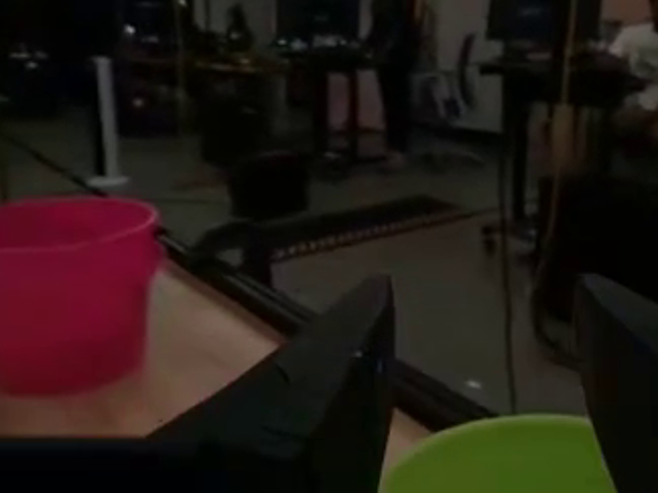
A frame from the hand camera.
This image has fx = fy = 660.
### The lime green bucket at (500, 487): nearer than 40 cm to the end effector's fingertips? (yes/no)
Yes.

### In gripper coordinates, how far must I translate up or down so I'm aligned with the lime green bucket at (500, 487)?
Down by 13.2 cm.

